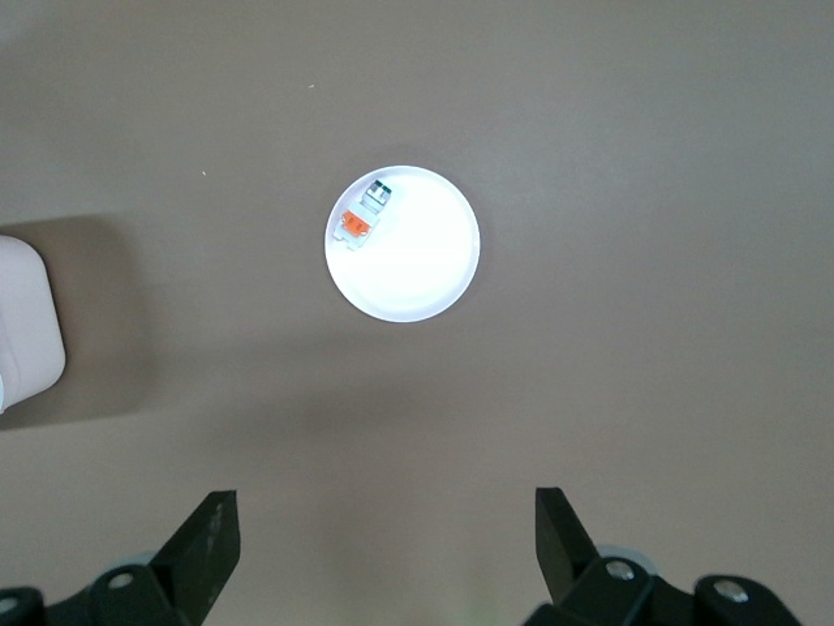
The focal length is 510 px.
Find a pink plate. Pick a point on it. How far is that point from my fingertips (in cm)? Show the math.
Where the fingertips would meet: at (387, 498), depth: about 16.4 cm
Pink plate: at (417, 279), depth: about 61.9 cm
Forward = object depth - fingertip depth = 61.9 - 16.4 = 45.5 cm
Right of the fingertips: about 0.8 cm
Down from the fingertips: about -10.3 cm
Total distance = sqrt(forward^2 + right^2 + down^2) = sqrt(45.5^2 + 0.8^2 + (-10.3)^2) = 46.7 cm
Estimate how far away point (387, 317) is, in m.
0.616
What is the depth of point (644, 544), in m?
0.659
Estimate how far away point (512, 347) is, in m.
0.629
